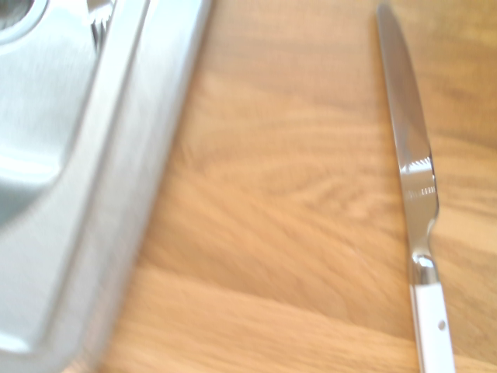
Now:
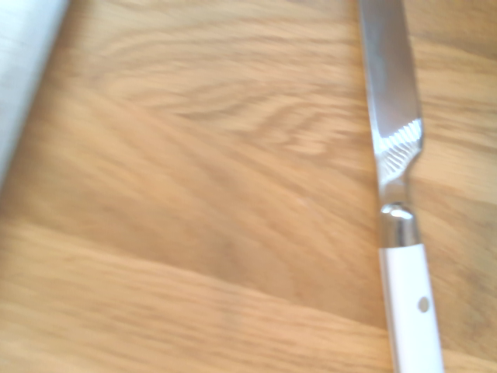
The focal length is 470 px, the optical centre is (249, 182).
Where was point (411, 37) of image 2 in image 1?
[428, 133]
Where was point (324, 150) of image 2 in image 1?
[367, 215]
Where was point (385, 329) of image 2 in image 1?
[414, 341]
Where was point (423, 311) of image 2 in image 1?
[441, 329]
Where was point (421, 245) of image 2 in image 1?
[439, 283]
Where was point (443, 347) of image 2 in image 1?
[454, 353]
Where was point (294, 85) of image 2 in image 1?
[344, 168]
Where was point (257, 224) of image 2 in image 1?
[320, 268]
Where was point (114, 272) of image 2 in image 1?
[219, 303]
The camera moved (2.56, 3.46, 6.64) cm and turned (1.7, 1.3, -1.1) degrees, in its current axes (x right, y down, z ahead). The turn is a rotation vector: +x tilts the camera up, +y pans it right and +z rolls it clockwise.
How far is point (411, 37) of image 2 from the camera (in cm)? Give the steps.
Same point in image 1: (428, 133)
Lens distortion: small
With the camera's turn undone = (428, 133) rotated by (-1.7, -1.3, 1.1) degrees = (416, 151)
Parallax in y = 151 − 37 = 114 px
Pixels from centre = 151 − 182 = -31 px
Depth = (focal length × move down − pixels from centre × move ahead) / parallax = (470 × 3.46 − (-31) × 6.64) / 114 = (1626.2 − (-205.84)) / 114 = 1832.04 / 114 = 16.1 cm
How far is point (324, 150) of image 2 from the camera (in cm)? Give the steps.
Same point in image 1: (367, 215)
Lens distortion: small
With the camera's turn undone = (367, 215) rotated by (-1.7, -1.3, 1.1) degrees = (355, 231)
Parallax in y = 231 − 150 = 81 px
Pixels from centre = 231 − 182 = 49 px
Depth = (focal length × move down − pixels from centre × move ahead) / parallax = (470 × 3.46 − 49 × 6.64) / 81 = (1626.2 − 325.36) / 81 = 1300.84 / 81 = 16.1 cm
